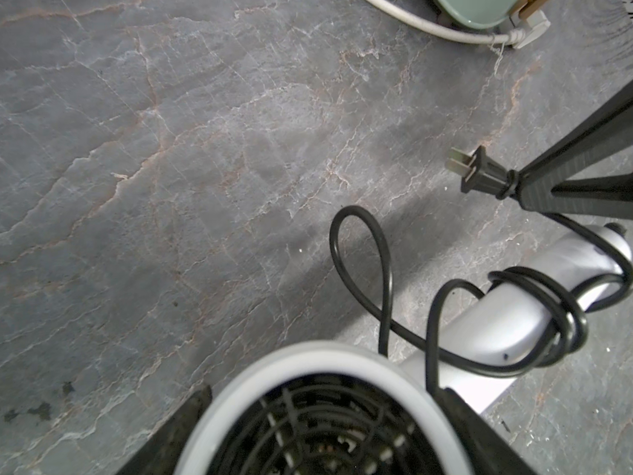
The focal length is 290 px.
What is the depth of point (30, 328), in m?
0.132
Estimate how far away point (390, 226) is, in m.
0.213
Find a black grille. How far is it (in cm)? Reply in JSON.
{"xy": [325, 437], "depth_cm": 7.3}
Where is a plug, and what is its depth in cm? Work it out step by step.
Position in the image: (487, 178)
Edge pixels: (478, 190), (485, 150)
Apparent size = √((485 − 478)² + (190 − 150)²) = 41 px
Actual size ≈ 2.2 cm
Depth = focal length × actual size / apparent size = 290 × 2.2 / 41 = 15.6 cm
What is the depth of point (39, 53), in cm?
15.1
